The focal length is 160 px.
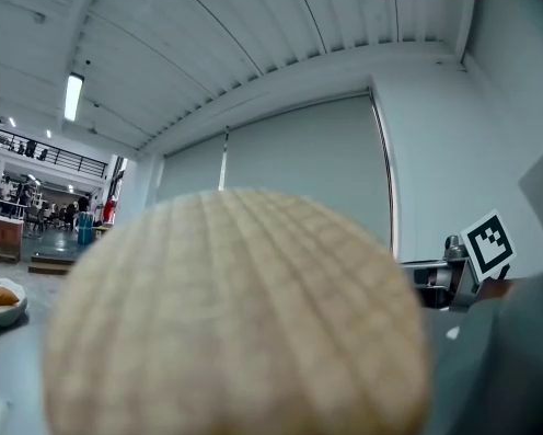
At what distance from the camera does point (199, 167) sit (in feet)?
7.073

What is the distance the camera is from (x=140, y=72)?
1.145m

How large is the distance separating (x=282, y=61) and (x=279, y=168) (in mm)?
1117

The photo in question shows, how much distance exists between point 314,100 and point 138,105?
8.028ft

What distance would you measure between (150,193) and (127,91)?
5.890ft

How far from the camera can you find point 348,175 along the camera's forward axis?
128.8 cm

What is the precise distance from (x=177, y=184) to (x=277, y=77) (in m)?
2.069

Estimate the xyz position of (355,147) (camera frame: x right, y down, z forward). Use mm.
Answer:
(716, -576, 1278)

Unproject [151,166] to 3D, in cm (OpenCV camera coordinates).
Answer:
(-229.4, -100.1, 259.8)

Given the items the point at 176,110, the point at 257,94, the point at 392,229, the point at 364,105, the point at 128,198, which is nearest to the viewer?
the point at 392,229

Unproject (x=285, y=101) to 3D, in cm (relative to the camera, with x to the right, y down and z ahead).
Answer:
(17.7, -121.8, 153.1)

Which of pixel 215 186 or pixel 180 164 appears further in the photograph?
pixel 180 164

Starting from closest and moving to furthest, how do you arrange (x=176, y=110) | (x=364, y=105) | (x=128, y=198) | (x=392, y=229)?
(x=392, y=229) → (x=364, y=105) → (x=176, y=110) → (x=128, y=198)

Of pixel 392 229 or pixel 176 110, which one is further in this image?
pixel 176 110

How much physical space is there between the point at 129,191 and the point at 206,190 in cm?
259.1

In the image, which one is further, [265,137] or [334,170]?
[265,137]

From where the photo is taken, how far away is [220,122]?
188.8 centimetres

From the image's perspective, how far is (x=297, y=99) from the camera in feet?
4.898

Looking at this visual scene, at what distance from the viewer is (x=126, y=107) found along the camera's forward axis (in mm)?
1628

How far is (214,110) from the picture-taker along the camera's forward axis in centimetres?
179.8

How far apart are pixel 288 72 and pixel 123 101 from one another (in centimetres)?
232.7

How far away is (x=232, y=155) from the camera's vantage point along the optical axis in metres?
1.903

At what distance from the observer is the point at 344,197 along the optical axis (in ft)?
4.232
